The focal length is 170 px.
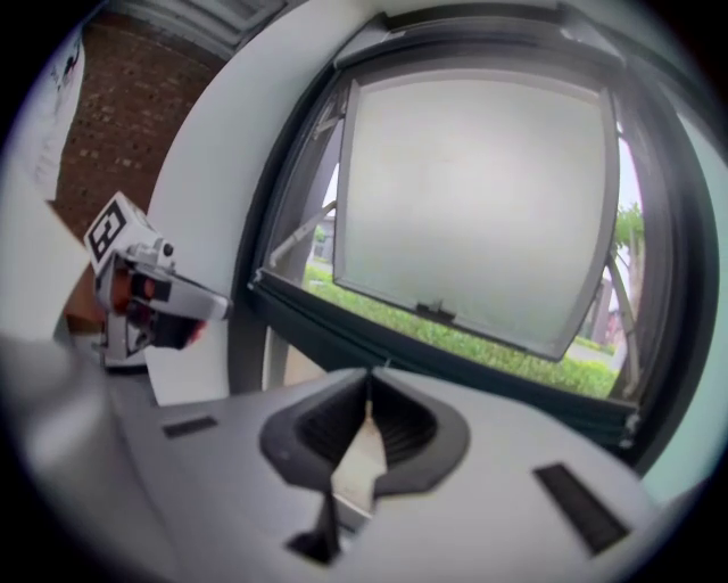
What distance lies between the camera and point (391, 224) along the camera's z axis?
20.59 inches

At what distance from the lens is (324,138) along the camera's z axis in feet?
1.465

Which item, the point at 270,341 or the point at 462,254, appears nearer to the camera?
the point at 462,254

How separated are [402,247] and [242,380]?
71.2cm

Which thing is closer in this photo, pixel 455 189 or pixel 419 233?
pixel 455 189

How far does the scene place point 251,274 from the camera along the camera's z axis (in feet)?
1.334

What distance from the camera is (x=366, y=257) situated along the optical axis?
0.608m

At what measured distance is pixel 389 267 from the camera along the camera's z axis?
0.565m

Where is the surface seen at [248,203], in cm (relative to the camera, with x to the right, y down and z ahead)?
(-32.9, -23.0, 38.7)

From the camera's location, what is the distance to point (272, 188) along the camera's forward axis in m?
0.388

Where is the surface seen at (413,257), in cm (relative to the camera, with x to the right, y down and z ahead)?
(13.8, -8.9, 51.1)

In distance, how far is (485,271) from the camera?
406 mm

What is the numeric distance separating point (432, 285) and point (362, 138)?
0.557 meters

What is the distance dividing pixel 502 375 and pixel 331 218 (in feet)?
2.030

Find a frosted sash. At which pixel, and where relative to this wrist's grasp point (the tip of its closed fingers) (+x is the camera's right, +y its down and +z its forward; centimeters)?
[478, 205], offset (29.2, -26.4, 26.8)

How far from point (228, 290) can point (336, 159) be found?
561 mm

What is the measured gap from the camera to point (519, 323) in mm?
369

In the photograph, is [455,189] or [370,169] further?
[370,169]
